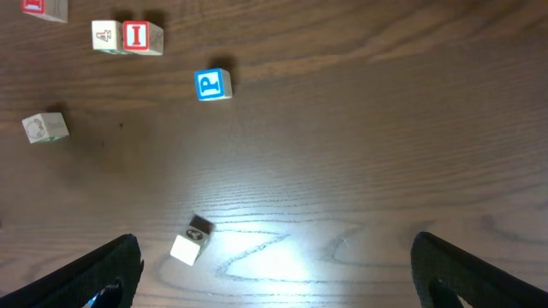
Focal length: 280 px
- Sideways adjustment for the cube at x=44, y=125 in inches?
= 10.9 to the left
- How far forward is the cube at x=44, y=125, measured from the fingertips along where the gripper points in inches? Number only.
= 9.6
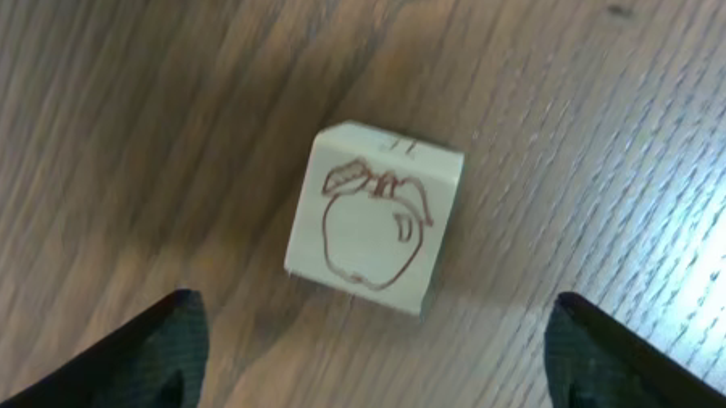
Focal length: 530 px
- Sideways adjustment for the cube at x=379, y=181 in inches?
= 0.1 to the right
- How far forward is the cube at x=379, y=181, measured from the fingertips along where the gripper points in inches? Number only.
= 0.7
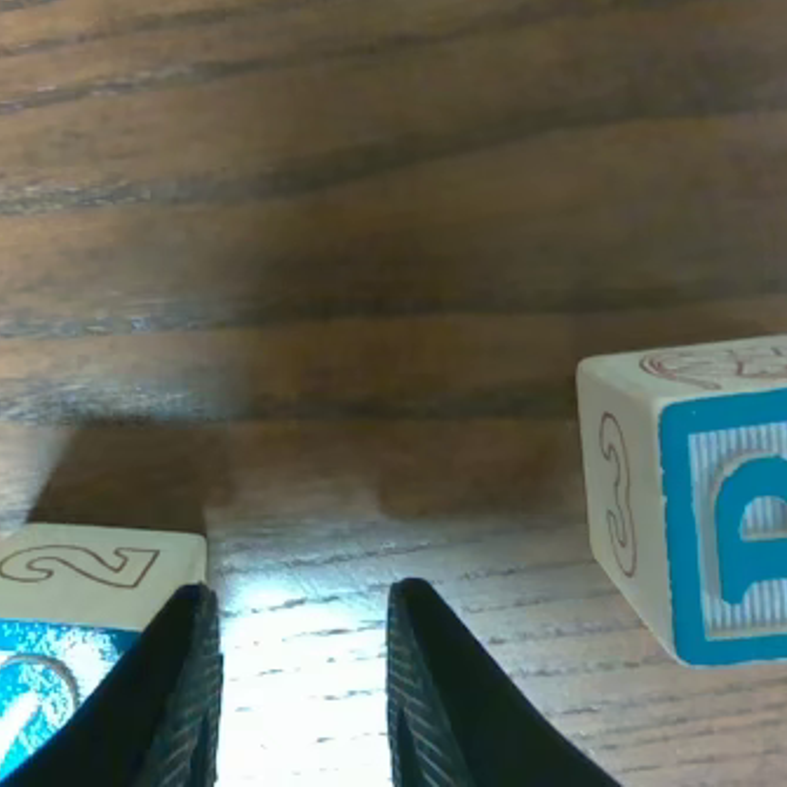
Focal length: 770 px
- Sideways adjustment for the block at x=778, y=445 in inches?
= 2.0 to the right
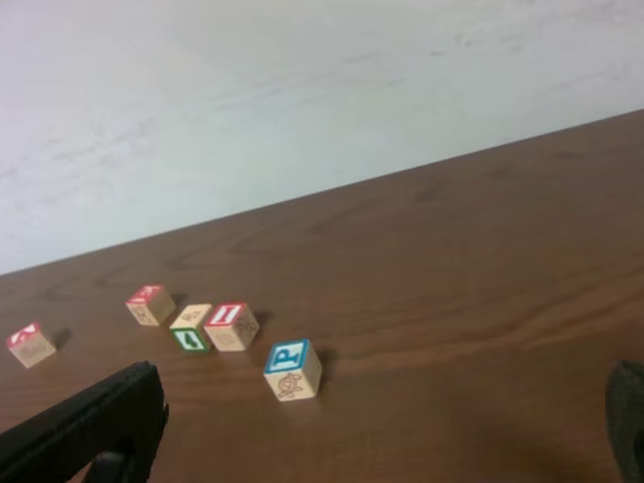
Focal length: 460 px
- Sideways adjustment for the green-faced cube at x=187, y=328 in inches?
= 6.6 to the left
